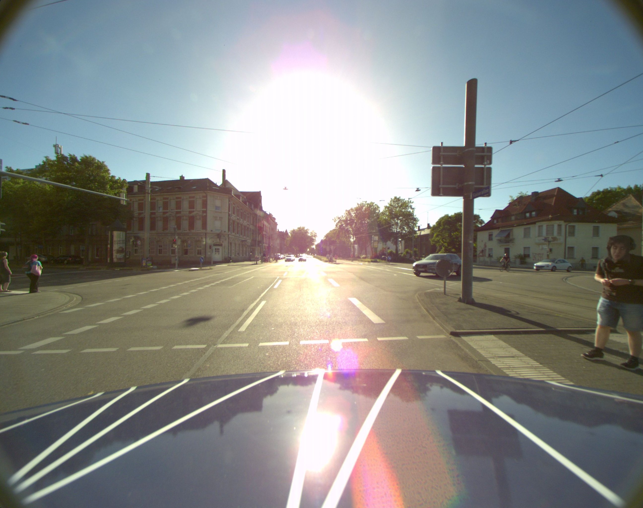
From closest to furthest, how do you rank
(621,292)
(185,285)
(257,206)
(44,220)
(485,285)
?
(621,292), (485,285), (185,285), (44,220), (257,206)

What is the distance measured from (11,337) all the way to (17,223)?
1455 inches

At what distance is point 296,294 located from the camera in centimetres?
926

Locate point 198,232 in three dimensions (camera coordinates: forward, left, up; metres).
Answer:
(35.07, 19.25, 3.72)

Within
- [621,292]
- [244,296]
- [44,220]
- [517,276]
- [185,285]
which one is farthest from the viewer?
[44,220]

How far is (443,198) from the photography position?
6645mm

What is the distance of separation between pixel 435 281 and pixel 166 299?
13.1 metres

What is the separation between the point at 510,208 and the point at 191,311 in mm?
57146

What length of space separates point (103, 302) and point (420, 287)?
41.9 ft

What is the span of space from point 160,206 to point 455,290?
43423 mm

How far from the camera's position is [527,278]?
14879 mm

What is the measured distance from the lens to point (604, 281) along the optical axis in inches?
120

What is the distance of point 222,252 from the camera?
3650 cm

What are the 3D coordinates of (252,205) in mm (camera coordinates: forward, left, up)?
(54037, 16830, 12219)

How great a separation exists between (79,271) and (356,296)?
26770mm

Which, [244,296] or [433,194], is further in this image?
[244,296]

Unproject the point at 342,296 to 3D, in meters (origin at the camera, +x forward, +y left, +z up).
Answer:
(8.59, -0.74, -1.51)

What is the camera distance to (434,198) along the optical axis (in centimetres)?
673

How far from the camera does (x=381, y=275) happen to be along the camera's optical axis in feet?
53.5

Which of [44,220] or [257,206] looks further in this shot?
[257,206]

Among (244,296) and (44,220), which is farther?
(44,220)

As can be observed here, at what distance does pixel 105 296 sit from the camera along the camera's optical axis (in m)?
9.23

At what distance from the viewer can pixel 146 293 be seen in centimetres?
978
